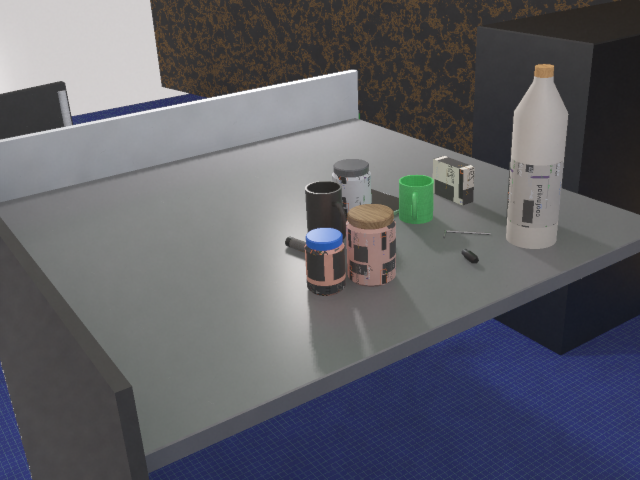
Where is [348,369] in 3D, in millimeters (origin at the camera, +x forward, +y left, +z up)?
(1028, -39, -177)

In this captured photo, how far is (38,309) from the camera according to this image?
1098mm

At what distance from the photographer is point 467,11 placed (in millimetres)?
3908

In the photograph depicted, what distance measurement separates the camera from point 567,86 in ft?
6.991

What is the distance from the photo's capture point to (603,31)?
2175 mm

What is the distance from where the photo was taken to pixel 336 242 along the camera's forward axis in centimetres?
116.9

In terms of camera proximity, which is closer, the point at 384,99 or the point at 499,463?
the point at 499,463

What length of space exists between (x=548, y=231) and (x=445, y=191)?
286 mm

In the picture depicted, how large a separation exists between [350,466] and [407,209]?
89.3 centimetres

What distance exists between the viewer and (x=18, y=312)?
1.288 meters

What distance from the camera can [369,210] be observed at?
1.212 metres

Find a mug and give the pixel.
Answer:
[325,206]

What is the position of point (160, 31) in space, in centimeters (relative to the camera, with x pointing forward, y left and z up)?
(593.7, 125.9, 164.6)

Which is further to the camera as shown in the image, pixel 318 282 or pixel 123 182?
pixel 123 182

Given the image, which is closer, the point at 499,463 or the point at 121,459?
the point at 121,459

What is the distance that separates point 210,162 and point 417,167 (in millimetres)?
502

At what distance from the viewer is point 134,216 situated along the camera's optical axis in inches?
60.77

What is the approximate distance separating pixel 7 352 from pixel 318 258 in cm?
82.2
